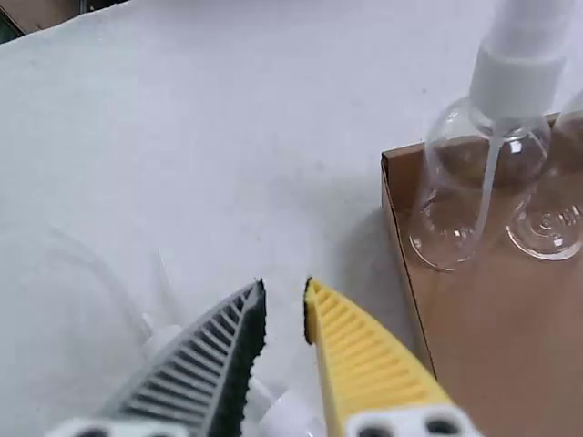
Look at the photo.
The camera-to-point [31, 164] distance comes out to 285 mm.
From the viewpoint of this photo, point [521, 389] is 180 mm away.
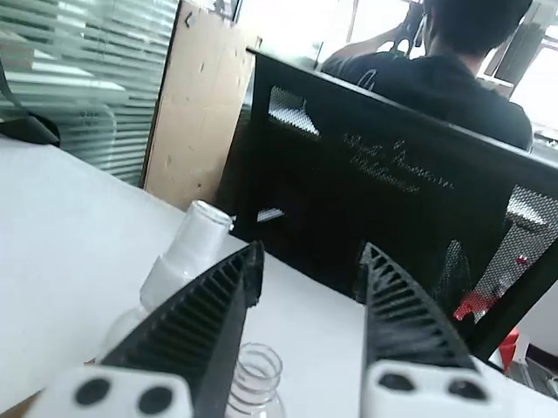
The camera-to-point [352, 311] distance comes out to 429 mm.
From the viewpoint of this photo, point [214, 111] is 1168 mm away.
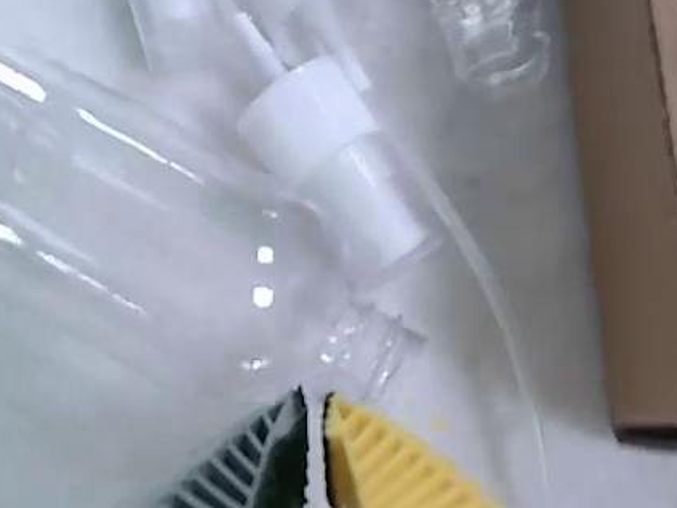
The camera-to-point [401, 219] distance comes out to 147 mm.
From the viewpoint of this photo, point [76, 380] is 151 mm away.
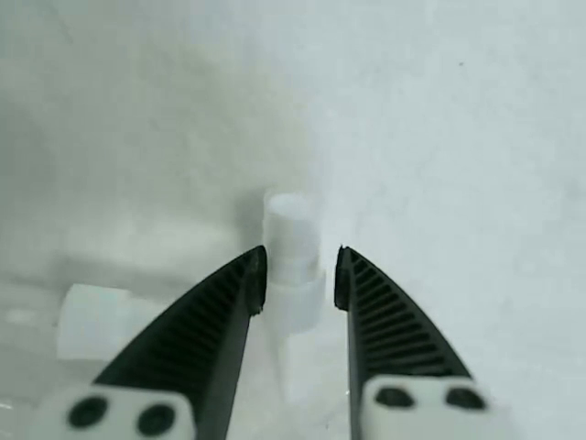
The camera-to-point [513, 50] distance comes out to 125 mm.
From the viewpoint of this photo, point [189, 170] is 129 mm away.
